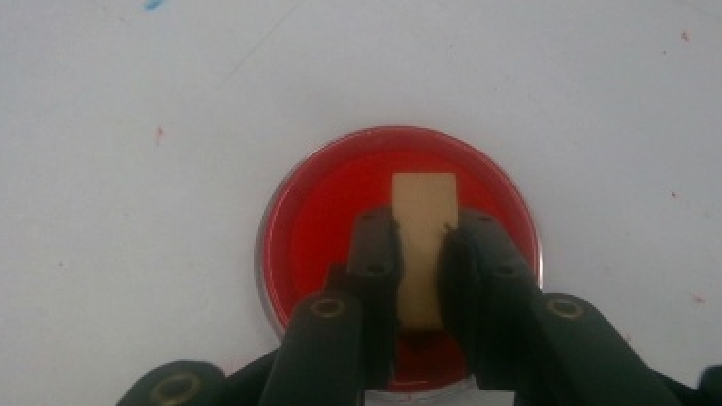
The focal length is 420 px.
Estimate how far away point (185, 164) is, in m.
0.138
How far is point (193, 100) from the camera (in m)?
0.146
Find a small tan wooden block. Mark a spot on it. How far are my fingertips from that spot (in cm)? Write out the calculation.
Where the fingertips would meet: pixel (420, 255), depth ≈ 11.2 cm
Small tan wooden block: pixel (424, 191), depth ≈ 9.5 cm
Ahead = object depth - fingertip depth = 9.5 - 11.2 = -1.7 cm
Right of the fingertips ≈ -0.1 cm
Down from the fingertips ≈ -1.5 cm
Total distance = √(ahead² + right² + down²) = √((-1.7)² + (-0.1)² + (-1.5)²) = 2.3 cm
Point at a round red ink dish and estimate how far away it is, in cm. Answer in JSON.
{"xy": [334, 187], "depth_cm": 12.2}
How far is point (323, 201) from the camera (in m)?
0.120
